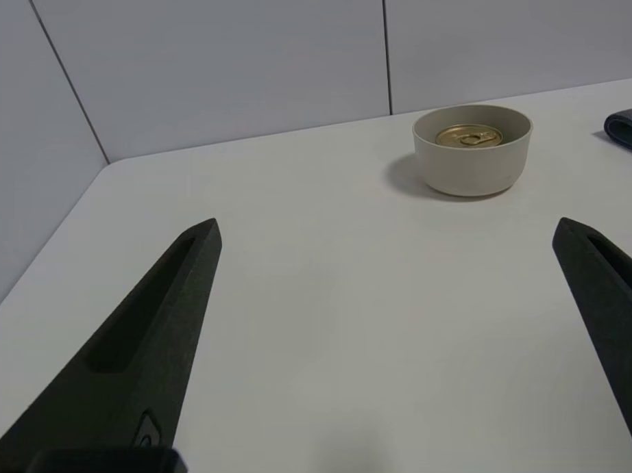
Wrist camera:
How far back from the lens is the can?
0.461 metres.

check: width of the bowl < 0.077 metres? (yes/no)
No.

